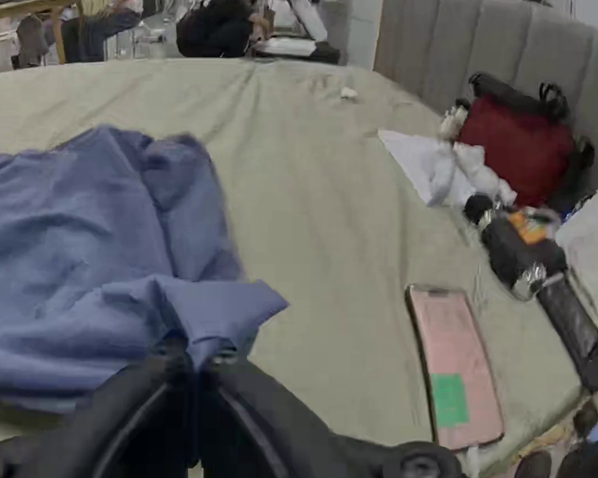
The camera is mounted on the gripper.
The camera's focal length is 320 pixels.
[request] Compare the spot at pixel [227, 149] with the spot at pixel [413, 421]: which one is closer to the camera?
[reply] The spot at pixel [413, 421]
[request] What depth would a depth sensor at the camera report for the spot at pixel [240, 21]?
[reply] 1.949 meters
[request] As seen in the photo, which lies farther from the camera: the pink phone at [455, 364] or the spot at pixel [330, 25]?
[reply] The spot at pixel [330, 25]
